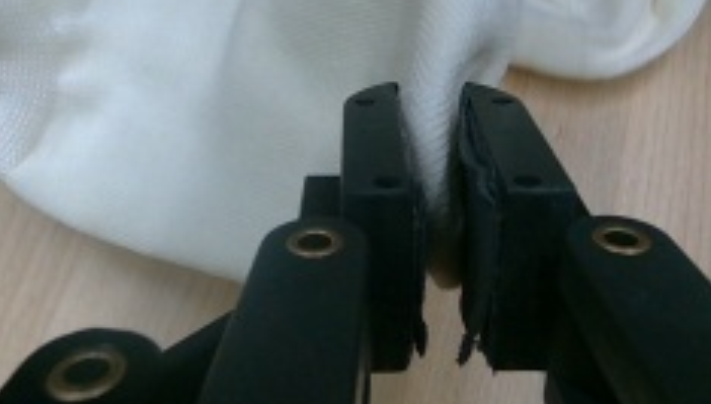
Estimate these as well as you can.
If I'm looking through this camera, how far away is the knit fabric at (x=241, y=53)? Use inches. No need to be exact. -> About 5 in
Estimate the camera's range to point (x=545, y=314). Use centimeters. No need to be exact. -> About 8 cm
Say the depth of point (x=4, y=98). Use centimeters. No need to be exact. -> About 13 cm
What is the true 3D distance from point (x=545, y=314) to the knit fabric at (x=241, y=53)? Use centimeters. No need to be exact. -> About 8 cm
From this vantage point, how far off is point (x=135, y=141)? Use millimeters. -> About 133 mm
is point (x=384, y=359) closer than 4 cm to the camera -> No
